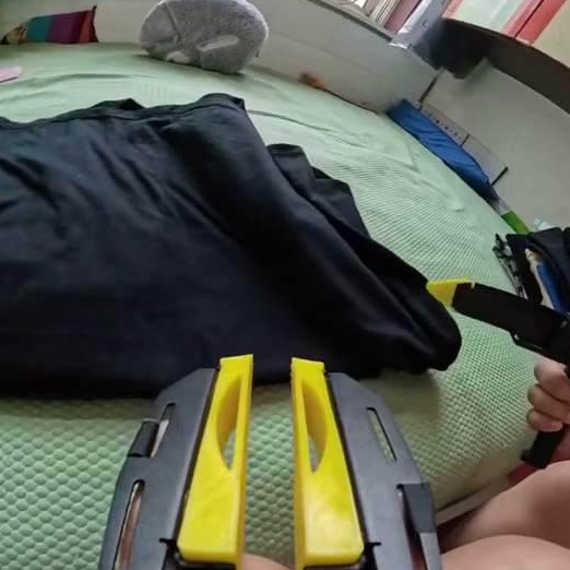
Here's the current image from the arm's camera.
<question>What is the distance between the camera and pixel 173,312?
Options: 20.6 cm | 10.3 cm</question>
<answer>20.6 cm</answer>
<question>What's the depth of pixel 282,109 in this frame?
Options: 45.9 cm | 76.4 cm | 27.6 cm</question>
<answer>76.4 cm</answer>
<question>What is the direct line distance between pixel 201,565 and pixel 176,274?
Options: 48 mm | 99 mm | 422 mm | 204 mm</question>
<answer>204 mm</answer>
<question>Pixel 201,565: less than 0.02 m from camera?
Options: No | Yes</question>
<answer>No</answer>
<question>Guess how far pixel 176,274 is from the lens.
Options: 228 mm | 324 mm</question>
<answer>228 mm</answer>
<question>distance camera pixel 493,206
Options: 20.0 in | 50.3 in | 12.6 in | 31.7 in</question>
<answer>50.3 in</answer>
